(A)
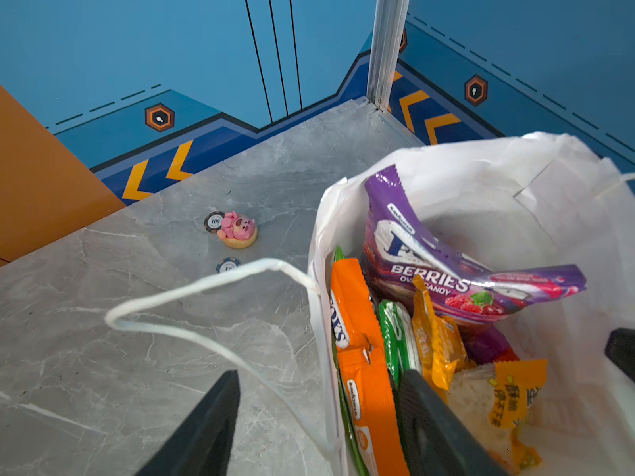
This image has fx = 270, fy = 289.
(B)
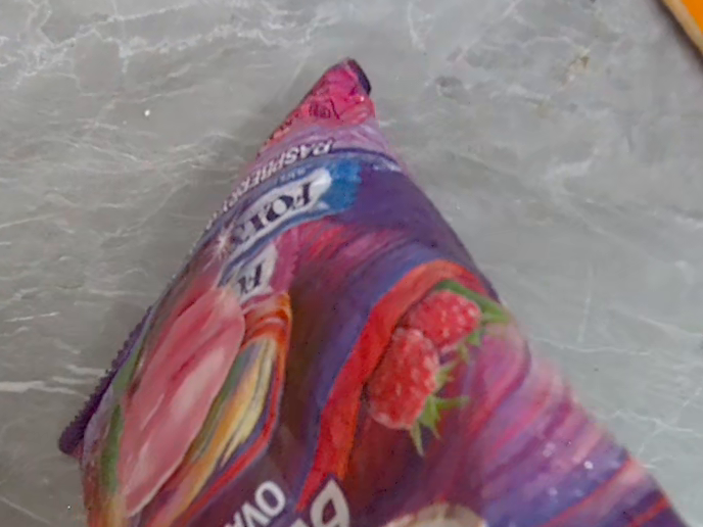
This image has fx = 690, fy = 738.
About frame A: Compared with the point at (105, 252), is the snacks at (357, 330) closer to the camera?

yes

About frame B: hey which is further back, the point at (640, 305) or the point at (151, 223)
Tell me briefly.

Probably the point at (151, 223).

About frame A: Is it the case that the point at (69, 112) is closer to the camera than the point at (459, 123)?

yes

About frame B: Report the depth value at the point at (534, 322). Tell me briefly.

Somewhere near 0.189 m.

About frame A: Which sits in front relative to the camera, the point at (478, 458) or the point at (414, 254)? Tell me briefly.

Pretty sure it's the point at (478, 458).

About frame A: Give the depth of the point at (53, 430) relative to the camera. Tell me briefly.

The depth is 0.339 m.

